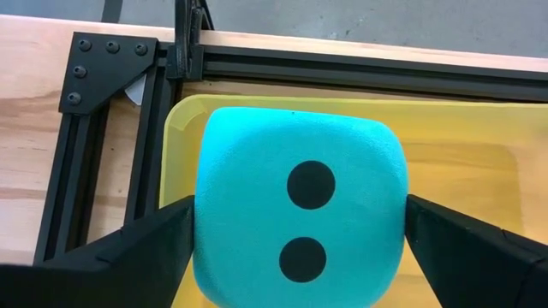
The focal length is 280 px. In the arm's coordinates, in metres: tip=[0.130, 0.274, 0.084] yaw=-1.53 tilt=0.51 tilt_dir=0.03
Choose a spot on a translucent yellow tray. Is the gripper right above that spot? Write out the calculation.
Translucent yellow tray: pixel (474, 144)
Where the gripper would land: (302, 204)
Error right in the picture: about 0.143 m
Error up in the picture: about 0.044 m
Picture right, in the arm's axes = (cos(yaw), sin(yaw)) = (cos(-1.53), sin(-1.53)) = (0.041, -0.999)
Picture up, in the arm's axes = (-sin(yaw), cos(yaw)) = (0.999, 0.041)
Move = error right * picture right + error up * picture up = 0.143 * (0.041, -0.999) + 0.044 * (0.999, 0.041) = (0.050, -0.141) m
Target = tip + move = (0.130, 0.274) + (0.050, -0.141) = (0.180, 0.133) m
Distance to move = sqrt(0.050^2 + (-0.141)^2) = 0.150 m
Lined up (within 0.02 m)? 0.150 >= 0.02, so no
